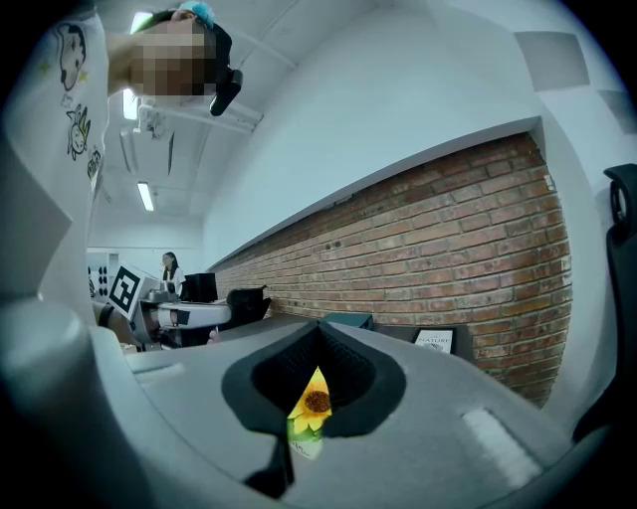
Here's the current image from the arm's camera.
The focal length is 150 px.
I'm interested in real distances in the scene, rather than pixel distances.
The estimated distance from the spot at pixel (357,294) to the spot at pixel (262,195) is 105.3 centimeters.
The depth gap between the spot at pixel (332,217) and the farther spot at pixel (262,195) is 32.0 centimeters.
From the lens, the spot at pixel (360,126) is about 56.8 centimeters away.
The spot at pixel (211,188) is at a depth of 271.9 centimeters.
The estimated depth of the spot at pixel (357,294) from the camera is 75.0 centimeters.
